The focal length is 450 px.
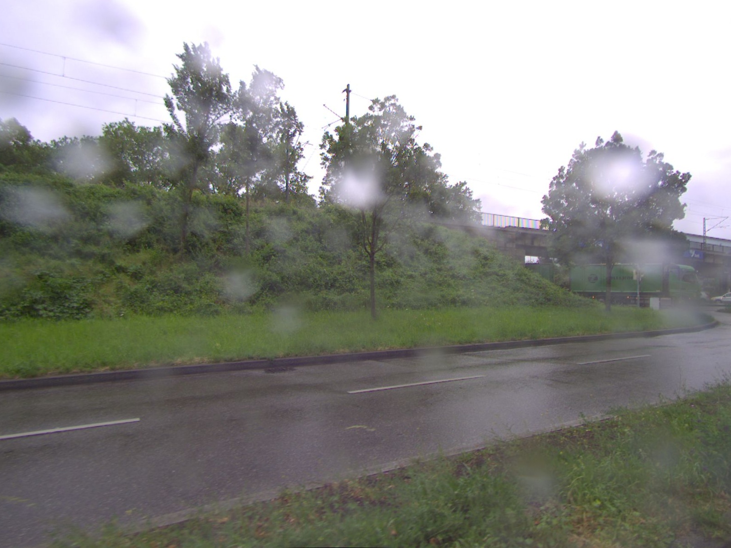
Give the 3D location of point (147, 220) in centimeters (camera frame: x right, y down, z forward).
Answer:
(-981, -231, 1970)

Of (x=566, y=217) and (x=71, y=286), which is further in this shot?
(x=566, y=217)

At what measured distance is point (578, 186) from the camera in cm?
2311

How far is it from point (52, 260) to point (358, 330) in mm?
11037

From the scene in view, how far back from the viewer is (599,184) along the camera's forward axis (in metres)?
22.6

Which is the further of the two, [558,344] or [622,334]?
[622,334]

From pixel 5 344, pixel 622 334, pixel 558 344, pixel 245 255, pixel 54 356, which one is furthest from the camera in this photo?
pixel 245 255

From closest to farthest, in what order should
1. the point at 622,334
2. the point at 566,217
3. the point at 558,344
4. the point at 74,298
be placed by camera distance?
the point at 74,298 < the point at 558,344 < the point at 622,334 < the point at 566,217

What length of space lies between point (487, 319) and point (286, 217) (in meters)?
13.4

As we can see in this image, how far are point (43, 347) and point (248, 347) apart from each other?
12.6 feet

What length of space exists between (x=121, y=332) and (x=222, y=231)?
38.3 feet

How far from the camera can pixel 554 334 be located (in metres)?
14.9

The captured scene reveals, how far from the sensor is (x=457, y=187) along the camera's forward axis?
79.6 meters

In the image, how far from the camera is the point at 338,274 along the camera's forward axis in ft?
68.7

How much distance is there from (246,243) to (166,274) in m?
5.25

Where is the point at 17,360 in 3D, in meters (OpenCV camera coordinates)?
(-6.00, 1.43, 7.42)

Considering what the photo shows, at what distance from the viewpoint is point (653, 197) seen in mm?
22338

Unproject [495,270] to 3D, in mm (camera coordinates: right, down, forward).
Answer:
(7997, -232, 28224)

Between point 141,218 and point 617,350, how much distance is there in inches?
737

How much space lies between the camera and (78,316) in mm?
12277

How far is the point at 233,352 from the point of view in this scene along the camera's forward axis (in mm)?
9329

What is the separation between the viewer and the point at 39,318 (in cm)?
1174
